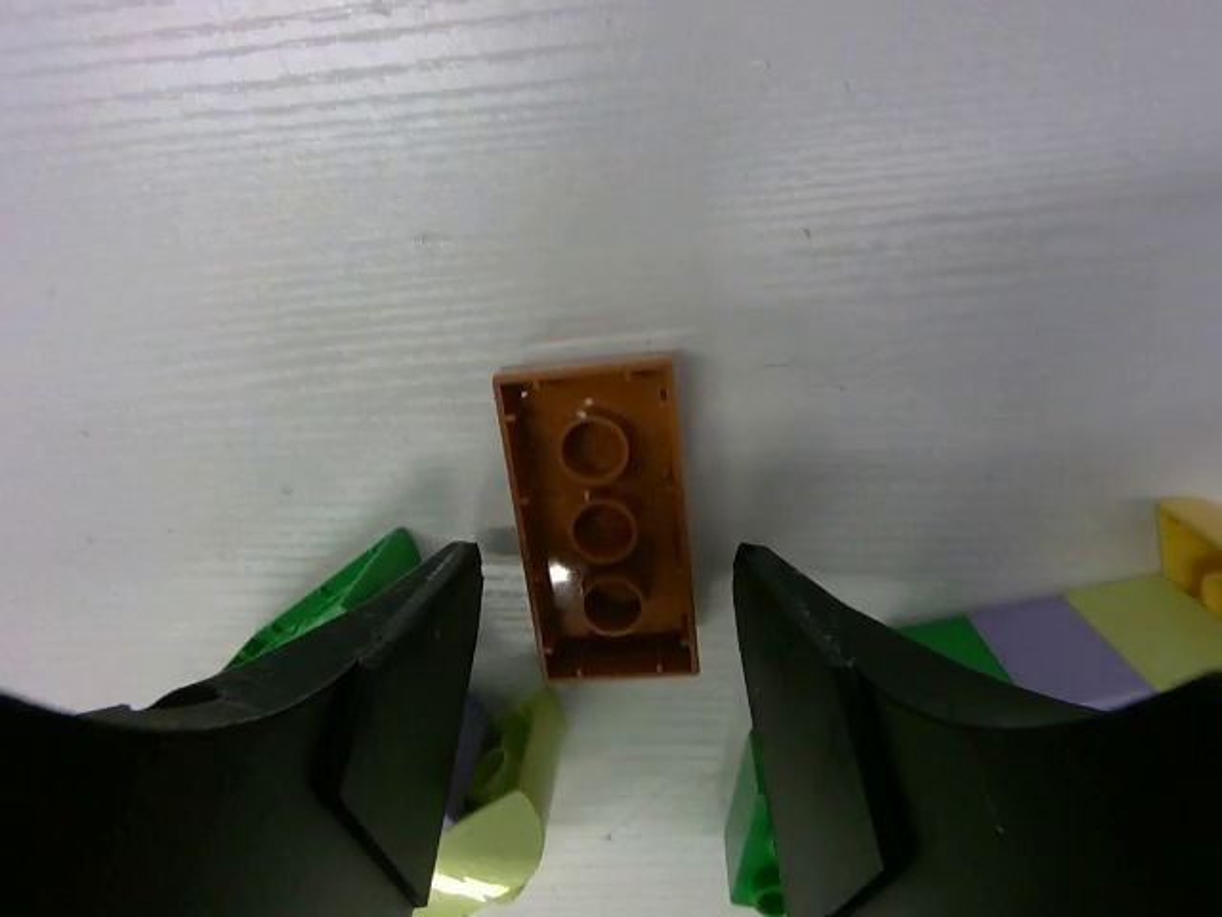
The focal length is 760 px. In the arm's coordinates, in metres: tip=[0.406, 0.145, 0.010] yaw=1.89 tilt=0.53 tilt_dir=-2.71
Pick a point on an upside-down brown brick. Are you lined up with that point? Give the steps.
Upside-down brown brick: at (596, 516)
Going straight down, the gripper lands at: (604, 560)
Offset right in the picture ≈ -0.002 m
Offset up in the picture ≈ 0.011 m
Picture right, in the arm's axes = (cos(yaw), sin(yaw)) = (cos(1.89), sin(1.89)) = (-0.314, 0.949)
Picture up, in the arm's axes = (-sin(yaw), cos(yaw)) = (-0.949, -0.314)
Move = offset right * picture right + offset up * picture up = -0.002 * (-0.314, 0.949) + 0.011 * (-0.949, -0.314) = (-0.010, -0.005) m
Target = tip + move = (0.406, 0.145) + (-0.010, -0.005) = (0.396, 0.140) m
Distance to move = sqrt((-0.010)^2 + (-0.005)^2) = 0.011 m
Lined up (within 0.02 m)? 0.011 < 0.02, so yes
